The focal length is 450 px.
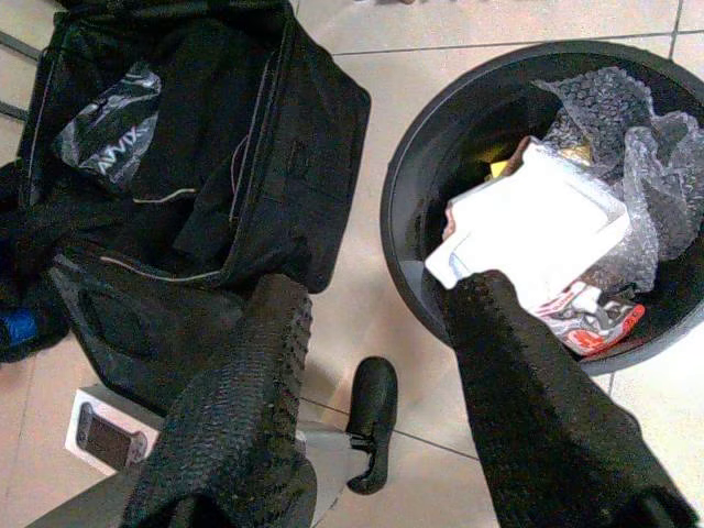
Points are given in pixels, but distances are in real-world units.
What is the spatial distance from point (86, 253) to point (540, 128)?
1.652ft

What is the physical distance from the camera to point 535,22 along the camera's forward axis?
22.43 inches

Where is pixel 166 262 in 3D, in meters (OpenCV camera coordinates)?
(-0.201, 0.005, 0.490)

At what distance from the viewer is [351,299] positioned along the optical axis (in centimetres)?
63.6

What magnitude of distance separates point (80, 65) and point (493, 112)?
609 mm

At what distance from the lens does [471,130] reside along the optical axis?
41.2 cm

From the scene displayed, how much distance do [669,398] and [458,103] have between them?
393mm

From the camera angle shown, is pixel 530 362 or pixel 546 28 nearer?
pixel 530 362

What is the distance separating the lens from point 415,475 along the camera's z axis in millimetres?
593

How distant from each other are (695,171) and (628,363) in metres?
0.137

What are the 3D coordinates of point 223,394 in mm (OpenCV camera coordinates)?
(-18, 20, 64)

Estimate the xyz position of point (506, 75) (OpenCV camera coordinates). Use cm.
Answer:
(12.6, -14.6, 35.3)

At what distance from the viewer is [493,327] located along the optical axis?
0.081m

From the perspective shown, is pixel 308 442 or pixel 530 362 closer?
pixel 530 362

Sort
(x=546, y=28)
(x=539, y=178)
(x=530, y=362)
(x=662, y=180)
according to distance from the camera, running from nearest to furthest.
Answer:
(x=530, y=362)
(x=662, y=180)
(x=539, y=178)
(x=546, y=28)

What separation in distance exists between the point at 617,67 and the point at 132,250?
496 millimetres

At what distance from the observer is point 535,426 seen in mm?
65

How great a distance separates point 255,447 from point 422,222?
386mm

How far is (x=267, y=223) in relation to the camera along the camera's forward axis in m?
0.478

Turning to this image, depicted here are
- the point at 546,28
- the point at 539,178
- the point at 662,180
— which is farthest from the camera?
the point at 546,28

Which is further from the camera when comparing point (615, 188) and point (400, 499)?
point (400, 499)

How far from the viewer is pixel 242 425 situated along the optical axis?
0.061 m

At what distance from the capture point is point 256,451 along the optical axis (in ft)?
0.197
